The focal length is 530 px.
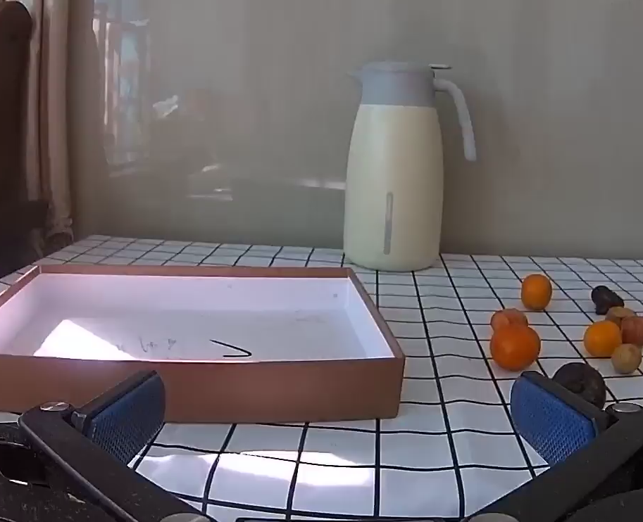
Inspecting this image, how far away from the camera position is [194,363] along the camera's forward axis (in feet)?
1.058

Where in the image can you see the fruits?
(593, 345)

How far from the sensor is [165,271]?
0.523 meters

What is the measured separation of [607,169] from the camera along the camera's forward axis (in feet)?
2.478

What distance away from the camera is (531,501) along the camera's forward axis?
6.6cm

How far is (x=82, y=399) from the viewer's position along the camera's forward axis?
32.0 cm

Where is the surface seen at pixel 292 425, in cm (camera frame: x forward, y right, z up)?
(34.0, -2.0, -10.9)

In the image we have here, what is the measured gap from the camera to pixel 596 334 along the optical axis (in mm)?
428

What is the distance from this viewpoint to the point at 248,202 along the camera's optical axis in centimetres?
83.3

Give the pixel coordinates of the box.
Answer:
[172, 385]

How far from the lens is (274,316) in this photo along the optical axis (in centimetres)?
52.1

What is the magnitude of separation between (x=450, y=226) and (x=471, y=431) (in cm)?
51.5

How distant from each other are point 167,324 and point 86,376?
0.566 ft

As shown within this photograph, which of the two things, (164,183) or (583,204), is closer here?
(583,204)

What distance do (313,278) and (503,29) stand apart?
50.9 centimetres

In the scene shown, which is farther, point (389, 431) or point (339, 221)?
point (339, 221)

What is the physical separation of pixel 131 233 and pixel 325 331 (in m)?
0.515

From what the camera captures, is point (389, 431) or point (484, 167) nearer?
point (389, 431)

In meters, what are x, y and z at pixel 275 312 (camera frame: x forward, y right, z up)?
(0.532, -0.047, -0.052)
